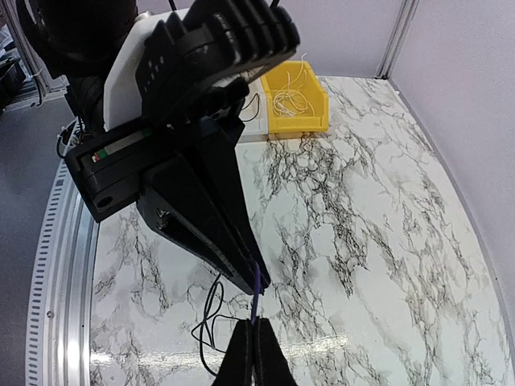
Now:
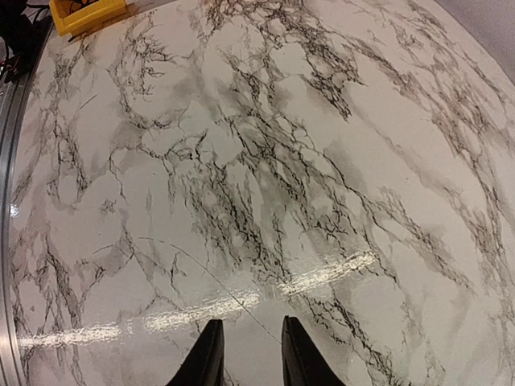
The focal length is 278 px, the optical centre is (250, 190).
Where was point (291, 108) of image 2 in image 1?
[316, 284]
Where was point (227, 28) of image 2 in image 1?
[282, 195]
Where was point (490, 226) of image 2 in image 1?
[423, 372]
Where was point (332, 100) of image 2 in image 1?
[343, 281]
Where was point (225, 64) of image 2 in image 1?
[277, 235]
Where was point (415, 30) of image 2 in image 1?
[419, 214]
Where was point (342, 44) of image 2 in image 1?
[361, 229]
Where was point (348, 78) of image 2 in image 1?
[358, 263]
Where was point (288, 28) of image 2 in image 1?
[327, 207]
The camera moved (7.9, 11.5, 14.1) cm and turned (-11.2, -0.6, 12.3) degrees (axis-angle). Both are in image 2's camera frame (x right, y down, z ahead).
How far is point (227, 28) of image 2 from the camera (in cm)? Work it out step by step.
Same point in image 1: (282, 195)
Lens distortion: too large to triangulate
Estimated depth ~ 31.4 cm
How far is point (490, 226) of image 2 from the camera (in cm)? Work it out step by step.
Same point in image 1: (423, 372)
Lens distortion: too large to triangulate
Estimated depth ~ 19.6 cm
